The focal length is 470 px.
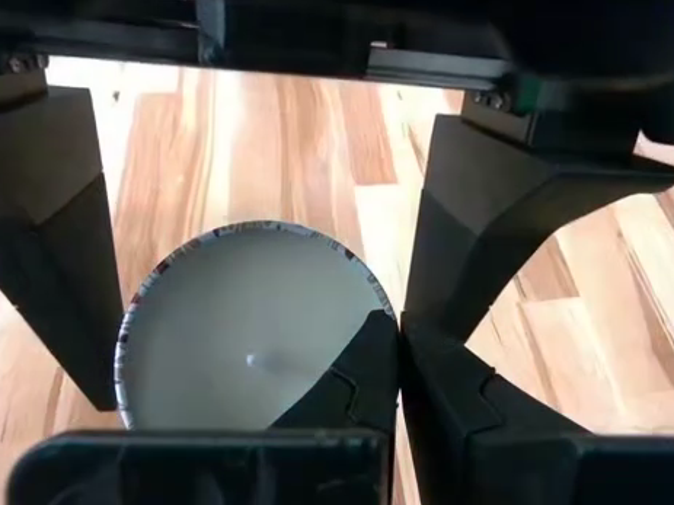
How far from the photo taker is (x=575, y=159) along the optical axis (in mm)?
83

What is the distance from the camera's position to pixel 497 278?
103 mm

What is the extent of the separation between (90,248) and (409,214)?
24.6 cm

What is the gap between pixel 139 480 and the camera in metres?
0.036

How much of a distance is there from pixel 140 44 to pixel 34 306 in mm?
55

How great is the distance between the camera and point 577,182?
0.082 m

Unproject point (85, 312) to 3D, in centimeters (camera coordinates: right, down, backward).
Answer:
(-5.3, 1.3, -10.0)

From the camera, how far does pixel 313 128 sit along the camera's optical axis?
37.1 centimetres

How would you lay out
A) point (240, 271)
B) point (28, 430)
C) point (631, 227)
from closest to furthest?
point (240, 271) → point (28, 430) → point (631, 227)

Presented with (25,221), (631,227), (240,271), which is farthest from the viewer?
(631,227)

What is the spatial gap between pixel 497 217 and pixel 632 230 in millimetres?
291

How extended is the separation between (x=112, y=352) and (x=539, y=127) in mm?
103

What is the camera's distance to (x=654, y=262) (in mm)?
309

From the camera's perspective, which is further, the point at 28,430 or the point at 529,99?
the point at 28,430

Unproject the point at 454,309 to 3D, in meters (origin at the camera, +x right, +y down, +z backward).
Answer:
(0.027, 0.013, -0.107)

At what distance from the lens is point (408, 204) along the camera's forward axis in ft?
1.088

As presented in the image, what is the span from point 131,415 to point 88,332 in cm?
2.0

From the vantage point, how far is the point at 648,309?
0.290m

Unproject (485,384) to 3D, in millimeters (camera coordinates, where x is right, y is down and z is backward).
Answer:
(22, 20, -69)

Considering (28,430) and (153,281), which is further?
(28,430)

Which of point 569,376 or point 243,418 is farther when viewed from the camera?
point 569,376

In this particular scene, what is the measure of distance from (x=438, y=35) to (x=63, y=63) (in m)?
0.425

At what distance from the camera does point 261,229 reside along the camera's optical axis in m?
0.106
